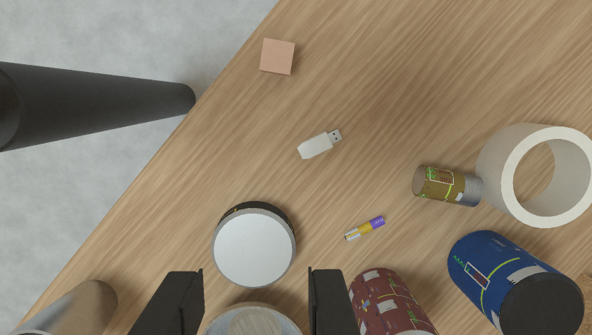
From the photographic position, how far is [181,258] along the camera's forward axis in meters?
0.410

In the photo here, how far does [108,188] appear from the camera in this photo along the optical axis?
1133mm

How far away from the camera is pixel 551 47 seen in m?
0.386

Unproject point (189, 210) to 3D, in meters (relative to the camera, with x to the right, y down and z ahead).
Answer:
(-0.112, 0.045, 0.401)

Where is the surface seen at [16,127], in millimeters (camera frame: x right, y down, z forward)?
(-263, -38, 358)

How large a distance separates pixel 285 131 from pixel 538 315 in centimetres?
27.6

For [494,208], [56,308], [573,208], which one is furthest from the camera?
[494,208]

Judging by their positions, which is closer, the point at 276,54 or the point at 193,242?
the point at 276,54

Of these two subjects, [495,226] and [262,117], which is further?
[495,226]

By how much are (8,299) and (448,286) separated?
52.51 inches

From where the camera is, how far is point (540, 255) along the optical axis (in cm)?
42.9

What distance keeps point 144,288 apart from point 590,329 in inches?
18.46

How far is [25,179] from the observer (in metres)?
1.117

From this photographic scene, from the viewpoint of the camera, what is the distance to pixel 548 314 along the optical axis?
12.52 inches

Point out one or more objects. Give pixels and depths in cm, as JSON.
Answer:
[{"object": "block", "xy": [276, 56], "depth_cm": 34.8}, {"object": "battery", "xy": [364, 228], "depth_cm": 40.3}, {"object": "plug", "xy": [318, 144], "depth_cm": 38.6}, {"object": "cup", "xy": [75, 312], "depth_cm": 34.4}, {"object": "can", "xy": [253, 245], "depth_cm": 37.4}]

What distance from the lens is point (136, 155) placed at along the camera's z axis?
3.669ft

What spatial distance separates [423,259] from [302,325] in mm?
155

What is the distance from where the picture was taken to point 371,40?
1.236 feet
